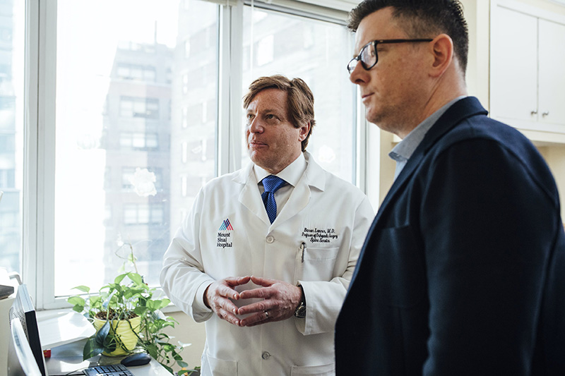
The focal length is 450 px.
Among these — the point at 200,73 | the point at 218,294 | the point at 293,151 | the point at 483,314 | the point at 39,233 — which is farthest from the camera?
the point at 200,73

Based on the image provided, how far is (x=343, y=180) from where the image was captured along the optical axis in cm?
165

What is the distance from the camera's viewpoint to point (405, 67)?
82 cm

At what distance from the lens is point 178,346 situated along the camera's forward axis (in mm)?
2002

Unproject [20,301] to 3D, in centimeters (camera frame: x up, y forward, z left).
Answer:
(-24, 94, 54)

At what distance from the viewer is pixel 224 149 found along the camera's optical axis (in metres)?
2.31

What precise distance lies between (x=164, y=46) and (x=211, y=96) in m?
0.33

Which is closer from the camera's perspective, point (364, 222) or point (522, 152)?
point (522, 152)

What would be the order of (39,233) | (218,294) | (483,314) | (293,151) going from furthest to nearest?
(39,233) > (293,151) > (218,294) > (483,314)

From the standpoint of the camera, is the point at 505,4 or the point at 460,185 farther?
the point at 505,4

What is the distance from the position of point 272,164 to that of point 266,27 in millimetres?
1185

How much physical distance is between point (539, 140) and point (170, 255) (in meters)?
2.21

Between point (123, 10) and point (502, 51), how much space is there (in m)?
1.97

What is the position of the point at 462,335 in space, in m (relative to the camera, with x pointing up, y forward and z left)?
(-0.20, 0.61, -0.25)

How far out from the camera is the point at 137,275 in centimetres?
172

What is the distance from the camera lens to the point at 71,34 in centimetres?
200

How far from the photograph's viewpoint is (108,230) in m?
2.09

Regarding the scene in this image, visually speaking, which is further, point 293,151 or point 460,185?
point 293,151

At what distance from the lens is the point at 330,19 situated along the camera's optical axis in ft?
8.59

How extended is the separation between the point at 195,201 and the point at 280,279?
0.43 m

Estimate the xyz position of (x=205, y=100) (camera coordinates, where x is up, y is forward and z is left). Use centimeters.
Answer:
(45, 231, 39)

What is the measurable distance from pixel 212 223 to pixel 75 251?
87 cm

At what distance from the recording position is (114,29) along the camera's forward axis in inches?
82.4
